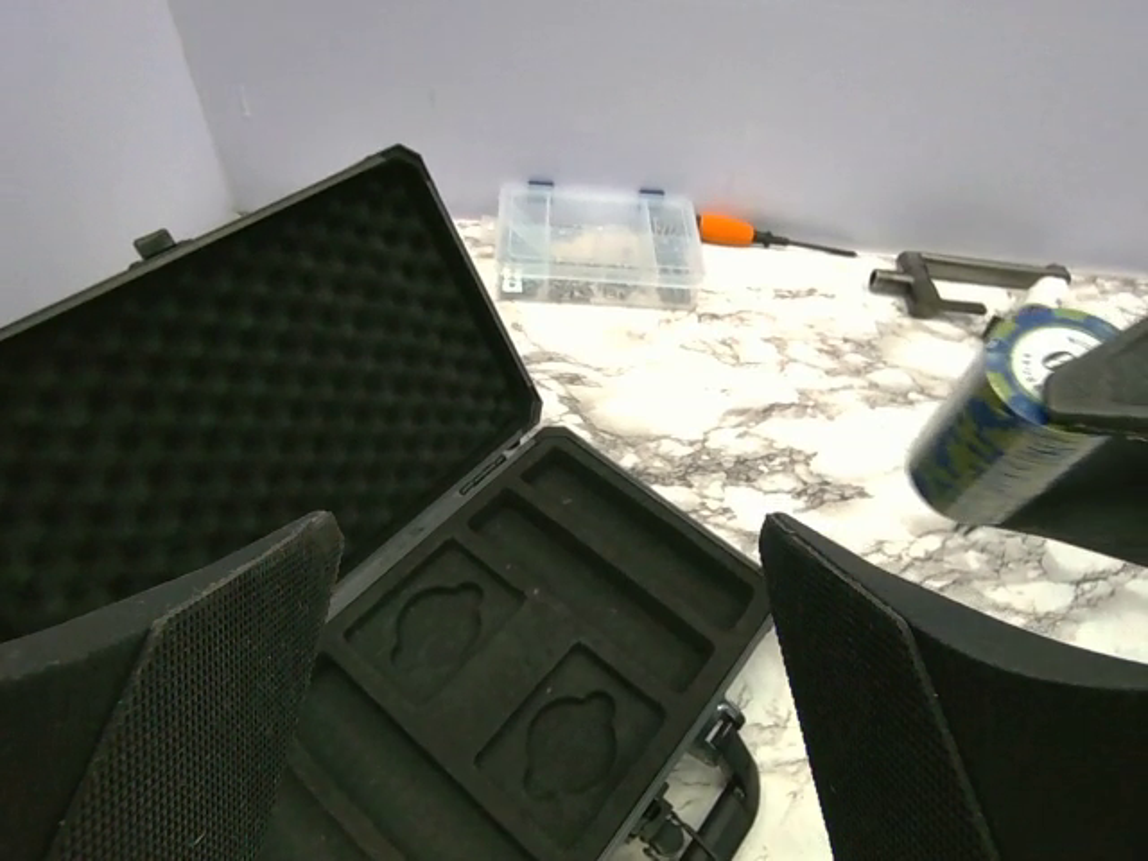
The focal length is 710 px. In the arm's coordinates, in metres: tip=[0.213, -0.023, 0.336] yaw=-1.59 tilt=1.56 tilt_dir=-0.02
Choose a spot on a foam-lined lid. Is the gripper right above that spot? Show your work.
Foam-lined lid: at (313, 357)
Spot straight below the gripper: (510, 810)
Error right in the picture: about -0.135 m
Error up in the picture: about 0.227 m
Picture right, in the arm's axes = (cos(yaw), sin(yaw)) = (cos(-1.59), sin(-1.59)) = (-0.019, -1.000)
Picture up, in the arm's axes = (-sin(yaw), cos(yaw)) = (1.000, -0.019)
Move = error right * picture right + error up * picture up = -0.135 * (-0.019, -1.000) + 0.227 * (1.000, -0.019) = (0.230, 0.131) m
New position = tip + move = (0.213, -0.023) + (0.230, 0.131) = (0.443, 0.108) m
Length of the move = sqrt(0.230^2 + 0.131^2) = 0.265 m
Lined up (within 0.02 m)? 0.265 >= 0.02, so no
